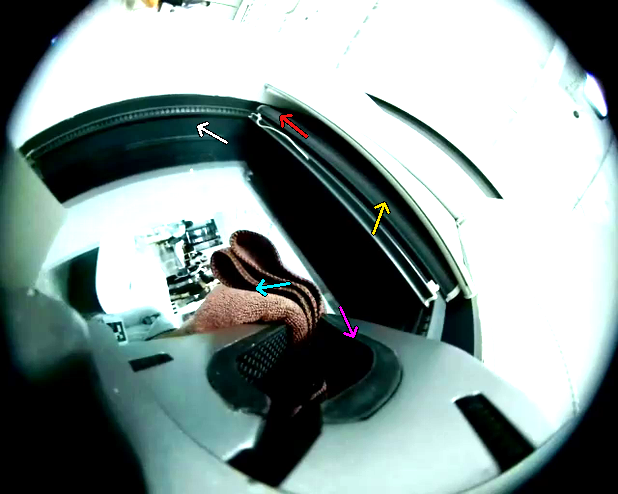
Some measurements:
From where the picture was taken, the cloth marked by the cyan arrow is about 79 millimetres away.
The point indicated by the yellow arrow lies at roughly 203 millimetres from the camera.
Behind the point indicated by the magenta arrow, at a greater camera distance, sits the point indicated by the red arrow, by 274 millimetres.
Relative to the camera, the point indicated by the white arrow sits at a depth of 296 millimetres.
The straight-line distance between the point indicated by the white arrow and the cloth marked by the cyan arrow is 526 millimetres.
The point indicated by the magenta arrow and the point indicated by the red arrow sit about 496 millimetres from each other.
